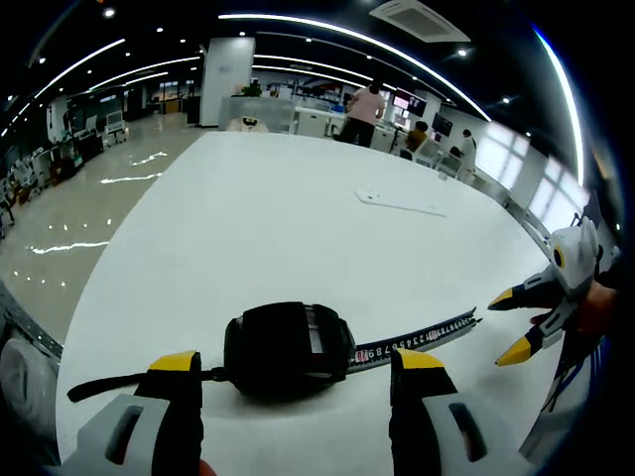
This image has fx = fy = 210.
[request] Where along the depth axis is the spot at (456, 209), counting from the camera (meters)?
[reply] About 0.582 meters
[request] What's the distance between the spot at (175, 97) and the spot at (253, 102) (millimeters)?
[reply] About 5260 millimeters
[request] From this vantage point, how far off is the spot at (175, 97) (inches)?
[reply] About 150.7 inches
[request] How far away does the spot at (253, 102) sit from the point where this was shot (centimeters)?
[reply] About 119.2 centimeters
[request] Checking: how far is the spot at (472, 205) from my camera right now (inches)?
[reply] About 28.1 inches
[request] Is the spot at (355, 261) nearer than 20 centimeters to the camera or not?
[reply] No
